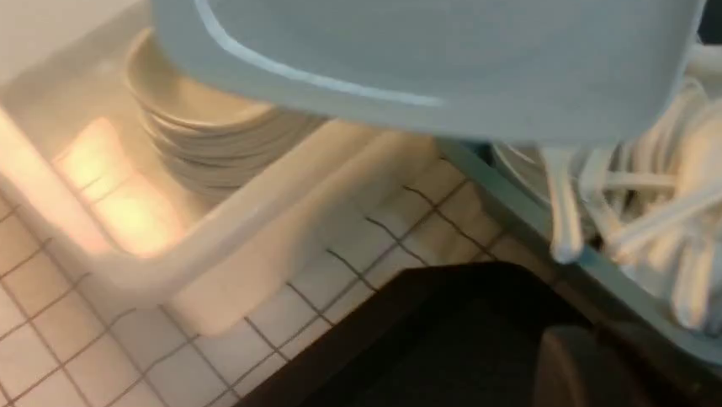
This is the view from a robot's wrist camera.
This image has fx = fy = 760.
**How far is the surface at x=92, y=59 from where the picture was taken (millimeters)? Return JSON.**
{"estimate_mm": 686}

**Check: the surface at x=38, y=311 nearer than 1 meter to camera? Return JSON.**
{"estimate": true}

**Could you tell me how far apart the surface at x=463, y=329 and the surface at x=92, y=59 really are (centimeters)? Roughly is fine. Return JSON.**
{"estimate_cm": 42}

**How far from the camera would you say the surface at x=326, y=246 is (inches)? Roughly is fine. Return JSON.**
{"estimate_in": 22}

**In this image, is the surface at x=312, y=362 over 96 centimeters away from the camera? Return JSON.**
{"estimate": false}

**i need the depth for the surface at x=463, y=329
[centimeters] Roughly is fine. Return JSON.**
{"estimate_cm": 51}

